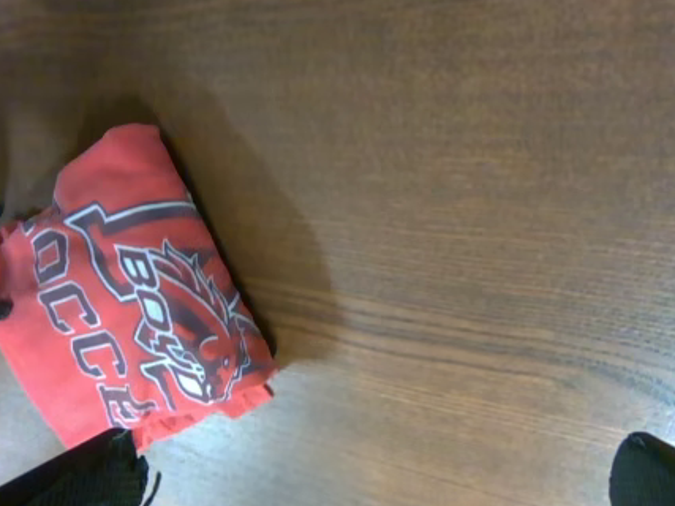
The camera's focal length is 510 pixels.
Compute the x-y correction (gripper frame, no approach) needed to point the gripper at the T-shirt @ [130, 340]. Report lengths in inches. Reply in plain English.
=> To center the T-shirt @ [130, 340] on the tool axis, the gripper moves 5.5 inches to the left and 3.4 inches down.
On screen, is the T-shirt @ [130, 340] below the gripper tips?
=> No.
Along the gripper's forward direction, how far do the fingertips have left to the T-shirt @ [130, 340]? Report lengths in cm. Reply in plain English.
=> The fingertips would draw level with the T-shirt @ [130, 340] after a forward move of 17.2 centimeters.
